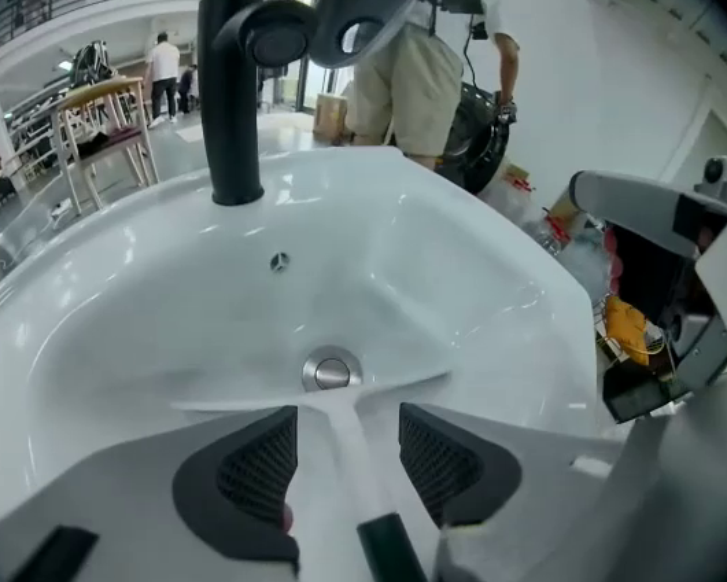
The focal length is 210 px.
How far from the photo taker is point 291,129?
215.4cm

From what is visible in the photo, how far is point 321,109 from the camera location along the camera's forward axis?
1.963m

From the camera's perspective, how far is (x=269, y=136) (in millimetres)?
1854

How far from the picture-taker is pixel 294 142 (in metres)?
1.829

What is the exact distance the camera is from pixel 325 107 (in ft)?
6.273
